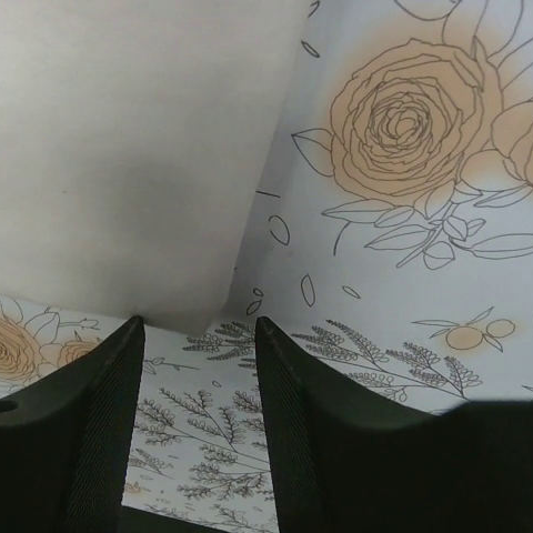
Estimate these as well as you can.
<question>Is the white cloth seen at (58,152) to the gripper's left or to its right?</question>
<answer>Left</answer>
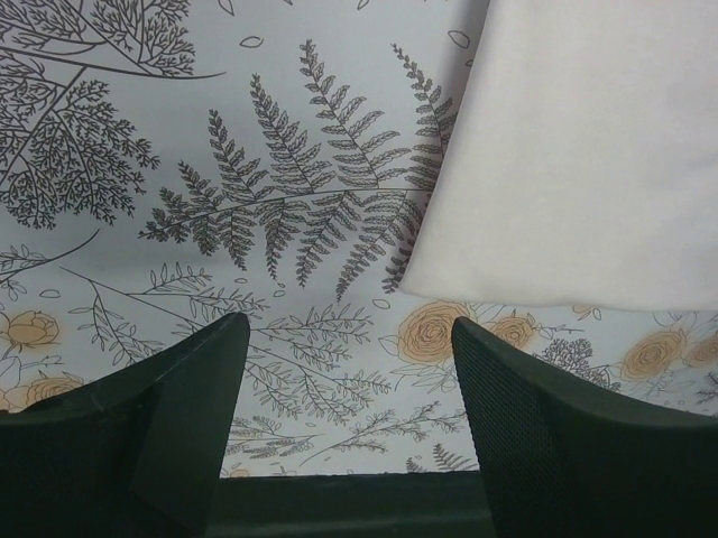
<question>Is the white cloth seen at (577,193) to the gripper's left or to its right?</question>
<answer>Right</answer>
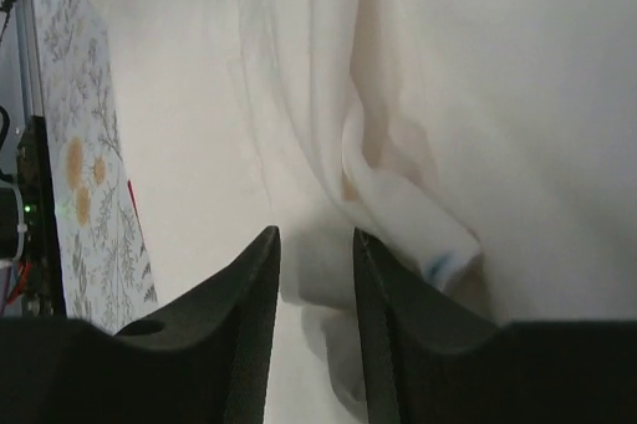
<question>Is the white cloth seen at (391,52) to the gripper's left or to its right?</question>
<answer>Right</answer>
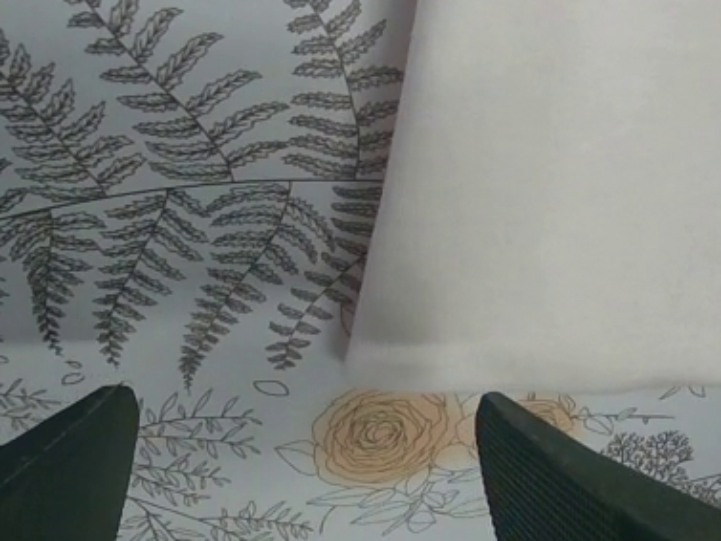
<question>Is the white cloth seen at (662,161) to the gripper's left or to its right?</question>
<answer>Right</answer>
